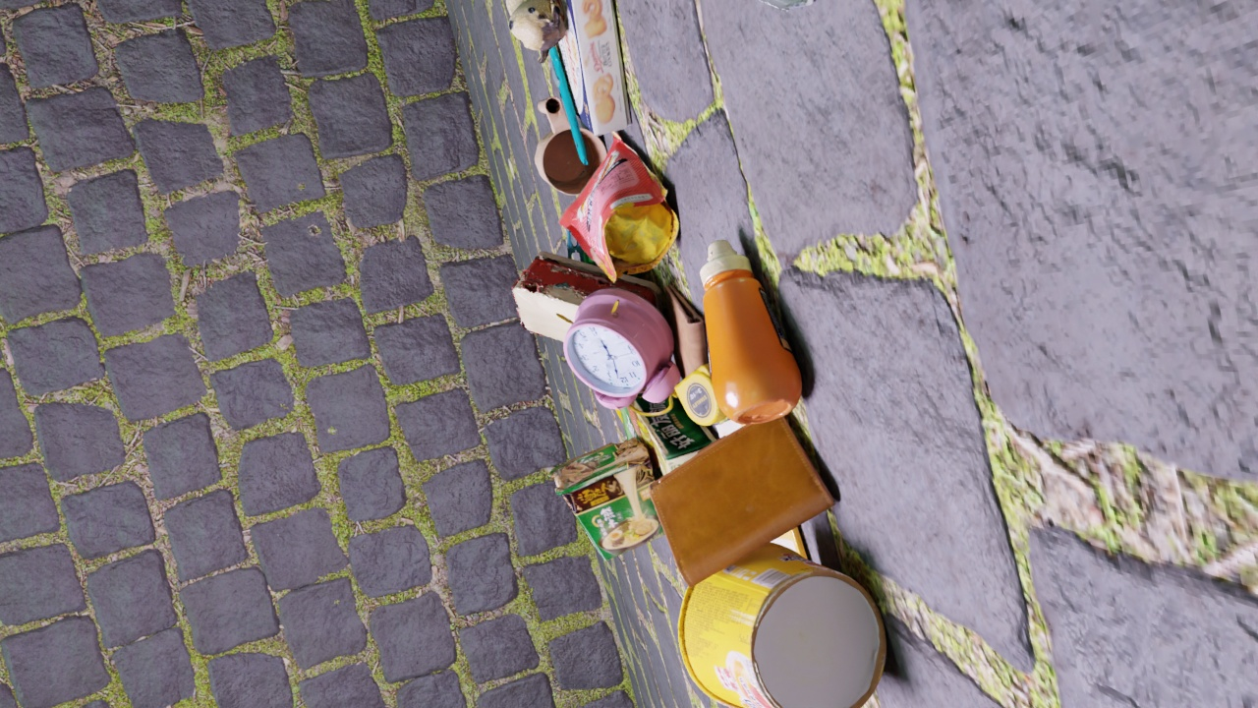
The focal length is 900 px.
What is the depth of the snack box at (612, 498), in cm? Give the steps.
Edges: (594, 450), (635, 547)
Real span parallel to the image plane ≈ 12.3 cm
Span in pixels = sqrt((635 - 594)^2 + (547 - 450)^2) = 105 px
Depth = focal length * real span / span in pixels = 900 * 12.3 / 105 = 105.4 cm
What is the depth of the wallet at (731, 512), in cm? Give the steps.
Edges: (666, 536), (808, 454)
Real span parallel to the image plane ≈ 13.1 cm
Span in pixels = sqrt((808 - 666)^2 + (536 - 454)^2) = 164 px
Depth = focal length * real span / span in pixels = 900 * 13.1 / 164 = 71.9 cm
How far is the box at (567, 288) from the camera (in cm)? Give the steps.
Edges: (524, 269), (662, 308)
Real span parallel to the image plane ≈ 16.9 cm
Span in pixels = sqrt((662 - 524)^2 + (308 - 269)^2) = 143 px
Depth = focal length * real span / span in pixels = 900 * 16.9 / 143 = 106.4 cm
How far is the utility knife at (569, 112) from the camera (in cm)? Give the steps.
Edges: (552, 47), (586, 165)
Real span parallel to the image plane ≈ 14.0 cm
Span in pixels = sqrt((586 - 552)^2 + (165 - 47)^2) = 123 px
Depth = focal length * real span / span in pixels = 900 * 14.0 / 123 = 102.4 cm
